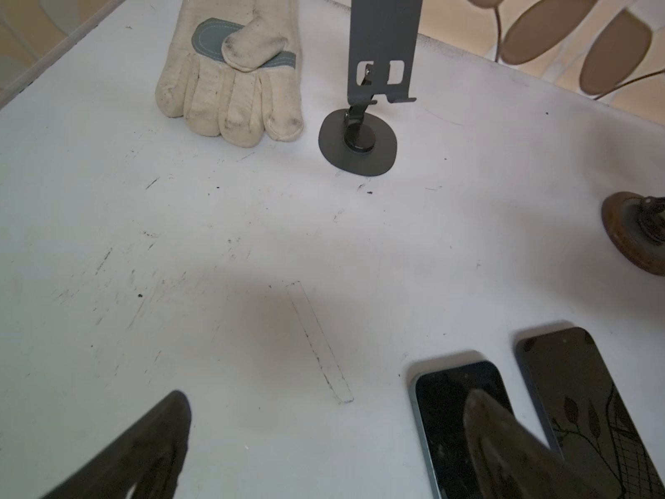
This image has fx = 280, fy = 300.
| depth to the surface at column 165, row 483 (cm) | 8 |
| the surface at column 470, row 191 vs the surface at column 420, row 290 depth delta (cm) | 5 |
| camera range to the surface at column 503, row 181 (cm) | 30 |
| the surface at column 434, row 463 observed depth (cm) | 18 |
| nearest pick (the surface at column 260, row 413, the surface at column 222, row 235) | surface at column 260, row 413 |
